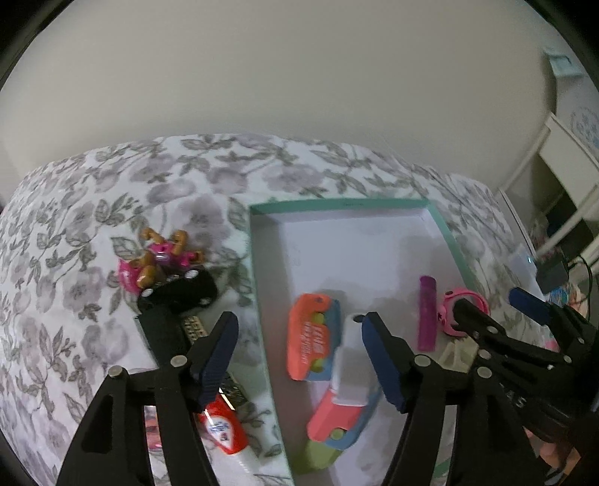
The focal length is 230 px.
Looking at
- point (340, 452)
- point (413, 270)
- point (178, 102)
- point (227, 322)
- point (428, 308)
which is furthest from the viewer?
point (178, 102)

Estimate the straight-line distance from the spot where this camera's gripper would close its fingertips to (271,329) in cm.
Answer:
6.2

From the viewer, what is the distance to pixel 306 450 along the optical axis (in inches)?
4.85

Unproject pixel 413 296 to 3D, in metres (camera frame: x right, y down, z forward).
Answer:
(0.119, 0.041, 0.214)

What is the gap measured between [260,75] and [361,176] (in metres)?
0.220

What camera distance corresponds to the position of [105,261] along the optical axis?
7.48 inches

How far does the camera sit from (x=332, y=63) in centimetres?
24.8

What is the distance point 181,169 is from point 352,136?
27.8 centimetres

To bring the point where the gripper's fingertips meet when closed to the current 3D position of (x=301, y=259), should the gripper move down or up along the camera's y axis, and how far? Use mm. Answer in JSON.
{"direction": "up", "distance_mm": 32}

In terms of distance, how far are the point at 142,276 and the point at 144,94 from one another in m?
0.340

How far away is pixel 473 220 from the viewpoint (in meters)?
0.301

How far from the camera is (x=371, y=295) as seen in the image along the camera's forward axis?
0.689ft

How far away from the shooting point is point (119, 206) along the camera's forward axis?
0.229m

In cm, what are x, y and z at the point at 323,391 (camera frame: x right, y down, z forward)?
(2.0, 10.8, 16.0)

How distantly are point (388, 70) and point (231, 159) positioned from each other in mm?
280

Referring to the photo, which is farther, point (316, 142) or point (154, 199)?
point (316, 142)

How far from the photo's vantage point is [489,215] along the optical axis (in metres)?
0.326

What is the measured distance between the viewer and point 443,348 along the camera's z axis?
18.5 centimetres

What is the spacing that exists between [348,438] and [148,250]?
0.751 feet

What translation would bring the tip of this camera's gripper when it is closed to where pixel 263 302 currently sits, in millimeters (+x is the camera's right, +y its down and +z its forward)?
(-30, 4, 63)

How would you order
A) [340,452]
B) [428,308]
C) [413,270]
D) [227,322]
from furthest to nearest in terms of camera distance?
[413,270]
[428,308]
[340,452]
[227,322]

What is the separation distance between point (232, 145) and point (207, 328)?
0.865 feet

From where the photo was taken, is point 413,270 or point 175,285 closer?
point 175,285

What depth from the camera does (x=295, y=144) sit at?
322 millimetres

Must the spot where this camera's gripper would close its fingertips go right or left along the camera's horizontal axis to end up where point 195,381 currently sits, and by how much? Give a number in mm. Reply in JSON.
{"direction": "left", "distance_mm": 36}

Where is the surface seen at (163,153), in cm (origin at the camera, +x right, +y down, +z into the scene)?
(-20.9, -16.0, 28.7)

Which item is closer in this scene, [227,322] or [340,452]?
[227,322]
